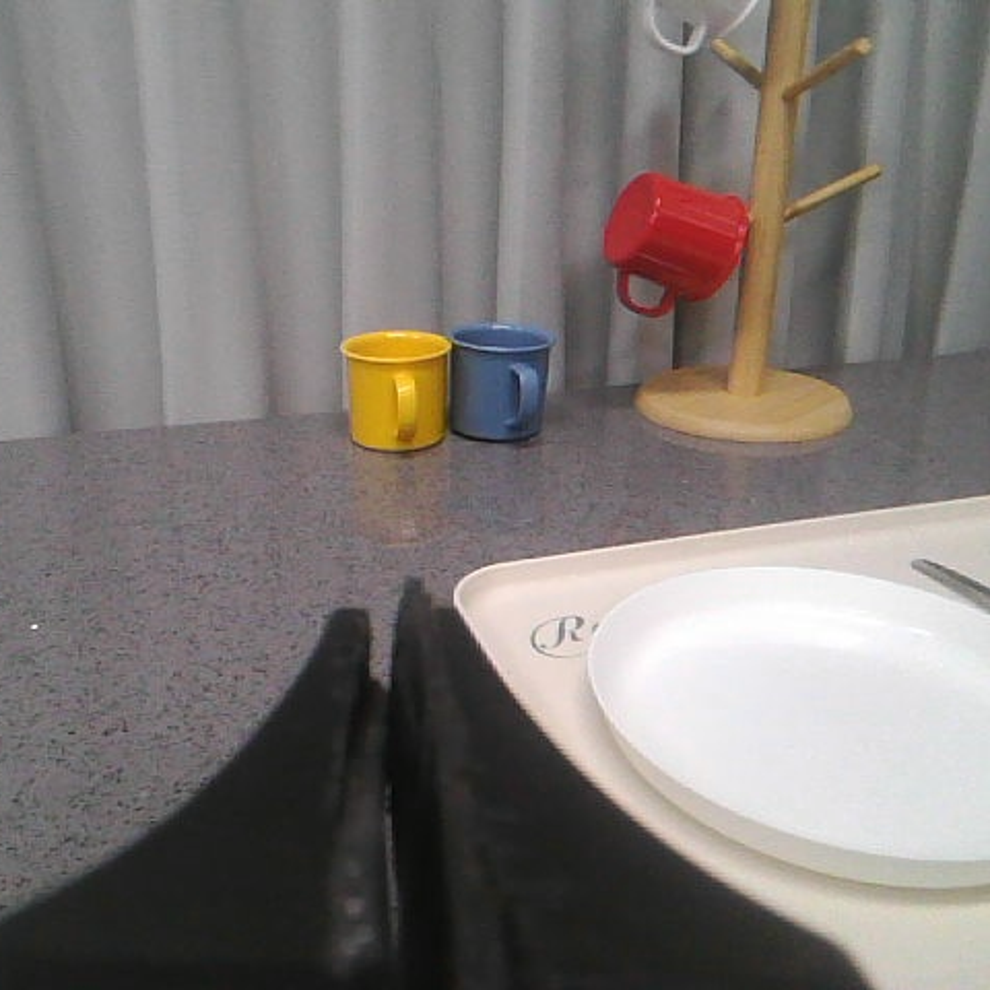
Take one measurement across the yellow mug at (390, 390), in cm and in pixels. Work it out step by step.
Real span ≈ 6.7 cm
Endpoints: (349, 390), (446, 390)
Apparent span = 446 - 349 = 97 px
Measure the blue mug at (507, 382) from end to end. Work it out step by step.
Real span ≈ 6.7 cm
Endpoints: (452, 376), (546, 387)
Apparent span = √((546 - 452)² + (387 - 376)²) = 95 px
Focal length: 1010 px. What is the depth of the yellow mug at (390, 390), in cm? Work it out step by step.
Distance from the camera = focal length · real span / apparent span = 1010 · 6.7 / 97 = 69.8 cm
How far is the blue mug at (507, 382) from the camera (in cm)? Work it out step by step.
Distance from the camera = focal length · real span / apparent span = 1010 · 6.7 / 95 = 71.2 cm
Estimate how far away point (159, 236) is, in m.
0.71
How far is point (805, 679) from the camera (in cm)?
42.2
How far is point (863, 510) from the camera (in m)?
0.59
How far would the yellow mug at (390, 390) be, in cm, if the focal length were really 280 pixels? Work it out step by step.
Distance from the camera = focal length · real span / apparent span = 280 · 6.7 / 97 = 19.3 cm
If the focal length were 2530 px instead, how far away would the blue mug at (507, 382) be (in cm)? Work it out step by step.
Distance from the camera = focal length · real span / apparent span = 2530 · 6.7 / 95 = 178.4 cm
